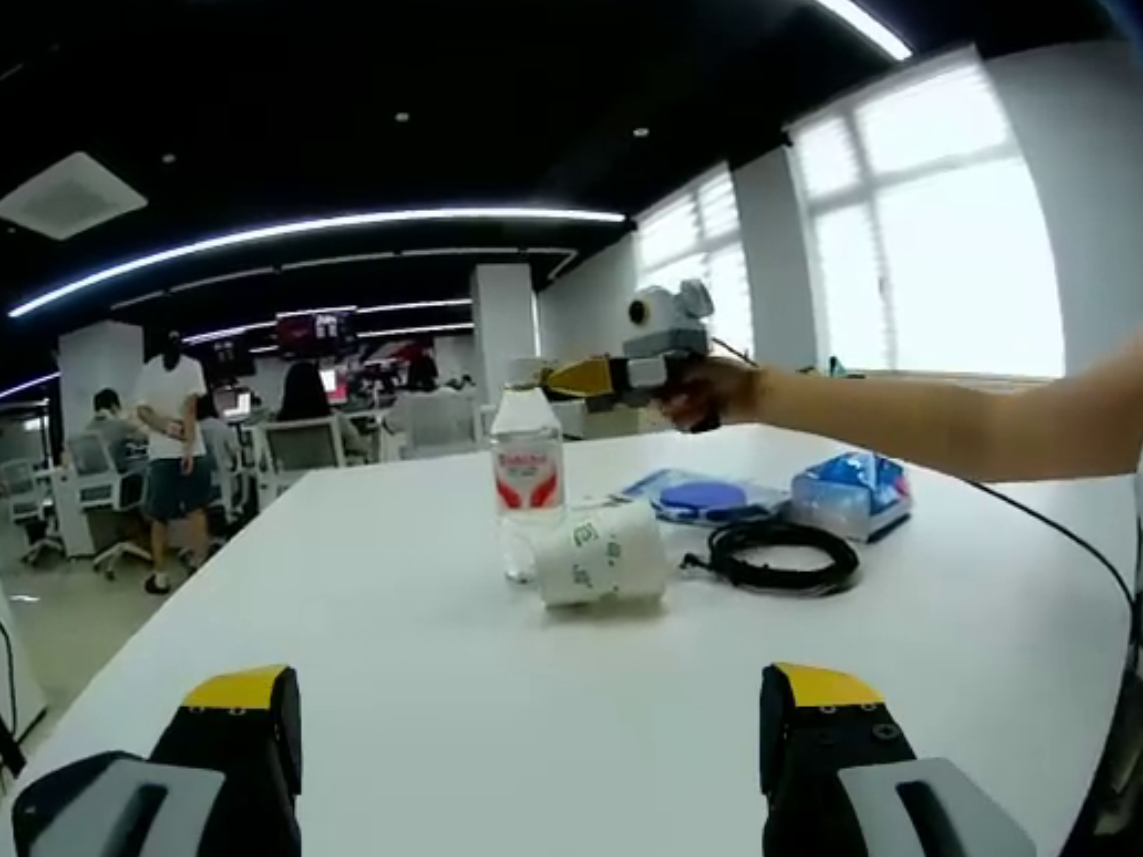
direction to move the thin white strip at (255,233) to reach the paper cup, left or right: right
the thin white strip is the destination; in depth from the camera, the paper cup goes farther
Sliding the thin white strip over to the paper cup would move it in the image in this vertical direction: down.
